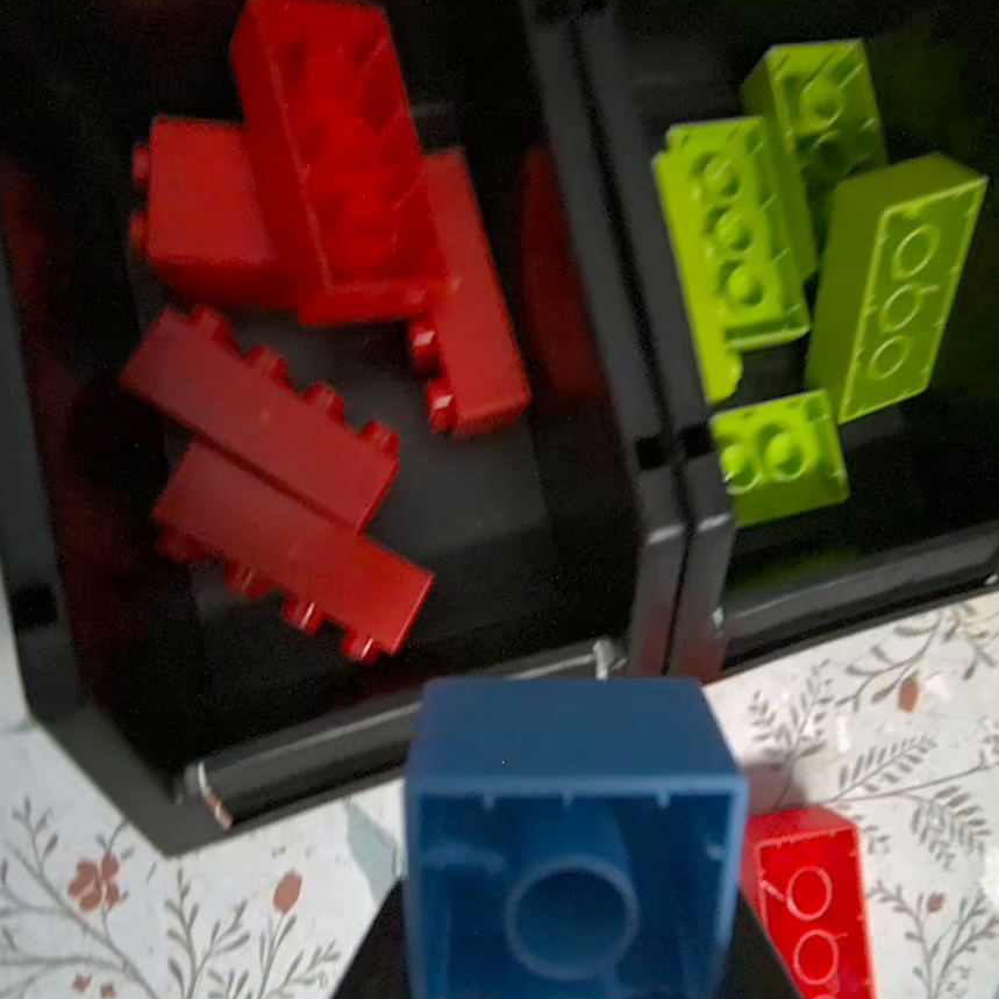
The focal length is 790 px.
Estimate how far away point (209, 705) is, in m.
0.200
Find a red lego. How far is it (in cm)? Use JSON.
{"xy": [221, 390], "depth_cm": 18.2}
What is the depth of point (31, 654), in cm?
13.0
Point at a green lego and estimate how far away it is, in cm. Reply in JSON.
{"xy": [810, 90], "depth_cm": 23.7}
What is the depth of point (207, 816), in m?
0.168
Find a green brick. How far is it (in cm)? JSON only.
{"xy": [903, 211], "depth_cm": 19.6}
